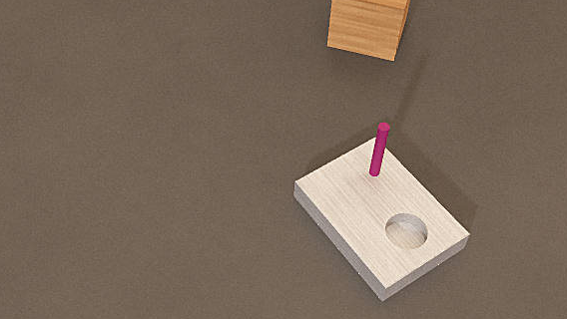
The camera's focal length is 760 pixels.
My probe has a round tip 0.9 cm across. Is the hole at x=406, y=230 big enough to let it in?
yes
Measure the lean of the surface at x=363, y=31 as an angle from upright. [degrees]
0°
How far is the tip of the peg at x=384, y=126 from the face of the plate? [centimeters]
3.2 cm
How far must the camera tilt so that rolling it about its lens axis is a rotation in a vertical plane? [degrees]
53°
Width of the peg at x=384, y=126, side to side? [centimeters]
0.5 cm
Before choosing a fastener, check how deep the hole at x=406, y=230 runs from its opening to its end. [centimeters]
0.8 cm
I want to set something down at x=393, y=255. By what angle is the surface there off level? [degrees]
0°
